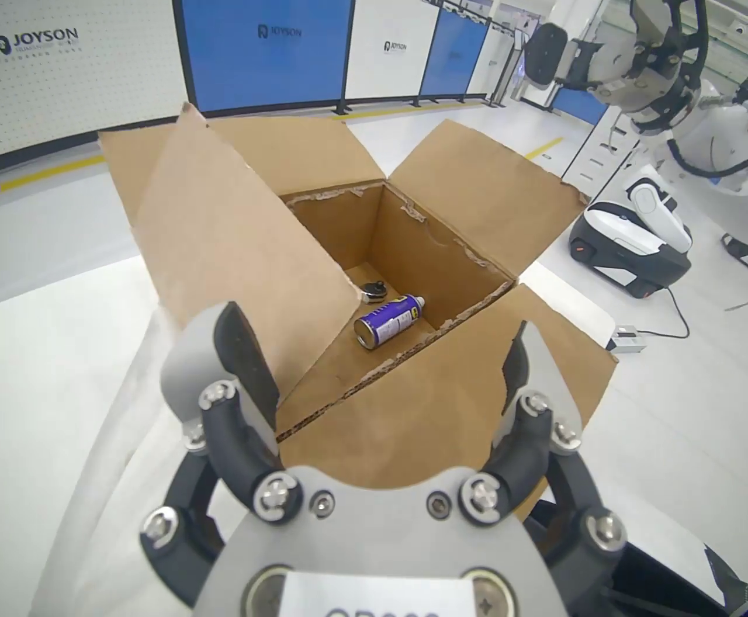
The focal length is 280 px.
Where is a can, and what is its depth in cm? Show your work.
Position in the image: (390, 320)
Opposite edges: (382, 305), (399, 333)
Span in pixels = sqrt((399 - 382)^2 + (333 - 305)^2) = 33 px
Physical span ≈ 4.5 cm
Distance from the camera = focal length * physical span / span in pixels = 280 * 4.5 / 33 = 38.2 cm
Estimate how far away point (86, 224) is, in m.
1.208
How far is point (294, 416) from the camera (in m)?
0.311
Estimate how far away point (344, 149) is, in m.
0.390
